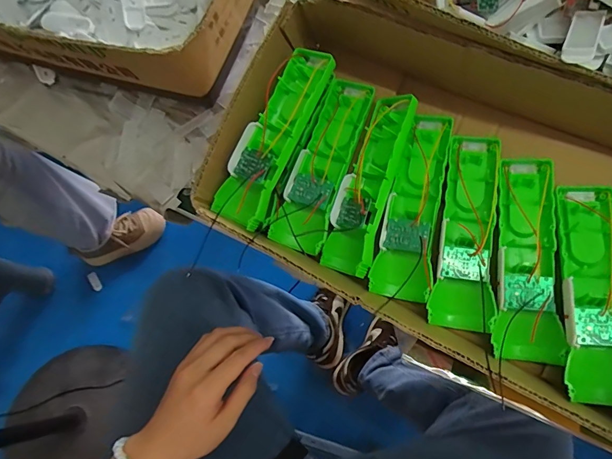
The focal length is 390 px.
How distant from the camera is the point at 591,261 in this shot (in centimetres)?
27.5

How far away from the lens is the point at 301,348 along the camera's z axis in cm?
88.8

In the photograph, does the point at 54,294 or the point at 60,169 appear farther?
the point at 54,294

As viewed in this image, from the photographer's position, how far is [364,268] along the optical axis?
1.022ft

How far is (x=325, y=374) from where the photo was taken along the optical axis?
100.3cm

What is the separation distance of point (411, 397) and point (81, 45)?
728 millimetres

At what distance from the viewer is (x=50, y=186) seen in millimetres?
949

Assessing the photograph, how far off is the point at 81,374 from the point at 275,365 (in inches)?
19.14

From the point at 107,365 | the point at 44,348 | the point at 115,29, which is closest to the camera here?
the point at 115,29

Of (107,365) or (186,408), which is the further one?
(107,365)

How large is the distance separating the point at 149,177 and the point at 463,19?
327 millimetres

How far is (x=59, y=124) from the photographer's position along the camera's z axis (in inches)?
18.50

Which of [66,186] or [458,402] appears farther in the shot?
[66,186]

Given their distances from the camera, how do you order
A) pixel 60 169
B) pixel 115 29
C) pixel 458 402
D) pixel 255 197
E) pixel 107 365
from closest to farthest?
1. pixel 255 197
2. pixel 115 29
3. pixel 458 402
4. pixel 60 169
5. pixel 107 365

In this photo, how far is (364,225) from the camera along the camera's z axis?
0.313m

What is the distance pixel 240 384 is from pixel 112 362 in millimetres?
838

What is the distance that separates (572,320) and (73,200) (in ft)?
3.550

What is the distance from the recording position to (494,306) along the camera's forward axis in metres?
0.285

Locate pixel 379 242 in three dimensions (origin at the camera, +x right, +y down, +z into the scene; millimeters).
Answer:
(62, 11, 318)

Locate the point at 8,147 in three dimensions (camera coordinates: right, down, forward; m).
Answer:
(-0.577, -0.160, 0.825)

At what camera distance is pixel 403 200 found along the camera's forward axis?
0.337 metres

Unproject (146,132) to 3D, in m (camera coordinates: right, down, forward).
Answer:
(-0.166, -0.103, 0.430)

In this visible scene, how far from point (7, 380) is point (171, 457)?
1.111 m
